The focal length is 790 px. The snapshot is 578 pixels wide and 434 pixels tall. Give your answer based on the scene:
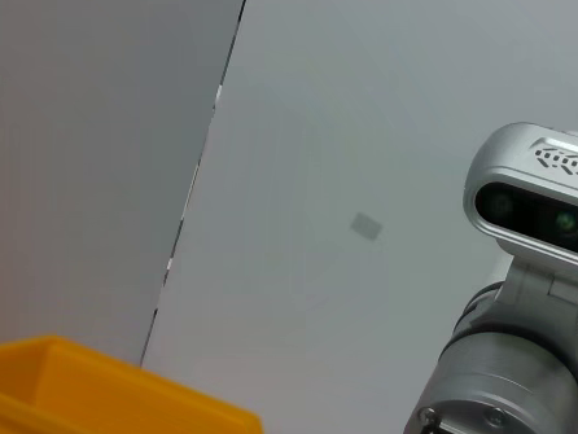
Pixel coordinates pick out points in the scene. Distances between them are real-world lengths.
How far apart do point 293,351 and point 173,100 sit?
297 mm

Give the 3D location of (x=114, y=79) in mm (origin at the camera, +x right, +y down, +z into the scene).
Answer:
(-151, -119, 684)

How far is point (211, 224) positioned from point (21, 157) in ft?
0.982

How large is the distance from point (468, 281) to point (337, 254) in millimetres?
139

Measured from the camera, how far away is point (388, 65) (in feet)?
2.736

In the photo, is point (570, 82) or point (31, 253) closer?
point (31, 253)

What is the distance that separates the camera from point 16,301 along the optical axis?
0.646 metres

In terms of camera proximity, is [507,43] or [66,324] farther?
[507,43]

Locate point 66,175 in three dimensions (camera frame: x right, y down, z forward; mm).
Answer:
(-185, -35, 659)

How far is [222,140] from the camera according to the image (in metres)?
0.868

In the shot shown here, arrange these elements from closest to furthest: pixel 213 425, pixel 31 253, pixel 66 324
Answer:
pixel 213 425 < pixel 31 253 < pixel 66 324

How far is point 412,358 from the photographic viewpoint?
831 millimetres

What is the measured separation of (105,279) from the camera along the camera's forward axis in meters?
0.765

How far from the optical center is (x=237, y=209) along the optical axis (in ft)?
2.840

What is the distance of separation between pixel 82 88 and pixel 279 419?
1.374ft

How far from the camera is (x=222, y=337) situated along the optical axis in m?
0.871

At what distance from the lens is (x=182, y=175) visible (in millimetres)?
847

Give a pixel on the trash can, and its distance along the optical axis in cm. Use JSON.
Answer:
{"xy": [87, 399], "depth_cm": 60.3}
